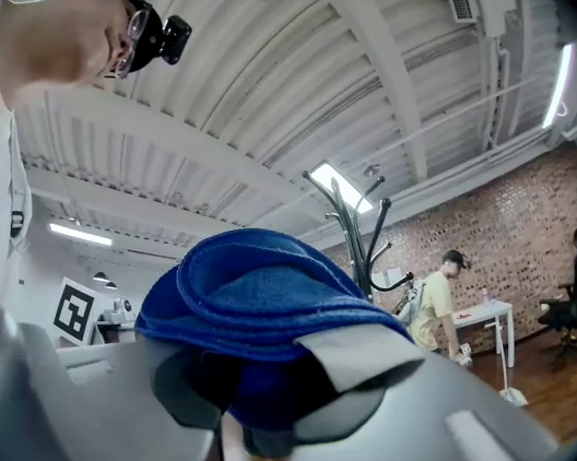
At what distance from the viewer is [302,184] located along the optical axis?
222.4 cm

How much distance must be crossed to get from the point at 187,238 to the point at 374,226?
12.298 feet

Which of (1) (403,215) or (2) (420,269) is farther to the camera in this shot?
(1) (403,215)

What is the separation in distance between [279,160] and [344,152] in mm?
757

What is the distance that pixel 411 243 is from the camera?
2.132 meters

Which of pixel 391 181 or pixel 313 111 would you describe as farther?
pixel 391 181

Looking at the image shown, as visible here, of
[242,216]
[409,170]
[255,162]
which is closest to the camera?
[255,162]

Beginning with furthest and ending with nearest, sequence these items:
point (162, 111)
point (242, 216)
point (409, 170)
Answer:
1. point (242, 216)
2. point (409, 170)
3. point (162, 111)

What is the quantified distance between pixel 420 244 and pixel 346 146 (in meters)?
1.682

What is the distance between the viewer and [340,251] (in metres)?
2.888

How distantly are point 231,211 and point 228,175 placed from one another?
1.160m

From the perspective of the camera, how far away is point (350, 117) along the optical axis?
1388 mm

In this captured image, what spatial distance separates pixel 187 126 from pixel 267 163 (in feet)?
2.997

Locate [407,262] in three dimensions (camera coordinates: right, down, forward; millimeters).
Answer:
(1716, 444, 2107)

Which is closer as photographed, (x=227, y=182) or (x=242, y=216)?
(x=227, y=182)

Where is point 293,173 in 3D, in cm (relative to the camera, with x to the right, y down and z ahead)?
(6.6, -71.6, 201.4)

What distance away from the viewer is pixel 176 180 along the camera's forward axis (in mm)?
1780

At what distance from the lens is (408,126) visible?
1.252 metres

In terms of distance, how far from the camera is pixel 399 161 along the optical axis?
1.938m

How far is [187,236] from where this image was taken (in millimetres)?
3209

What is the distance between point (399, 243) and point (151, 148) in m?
3.369

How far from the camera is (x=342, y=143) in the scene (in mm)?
1669

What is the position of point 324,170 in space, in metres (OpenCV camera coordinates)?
(0.289, -0.480, 1.293)
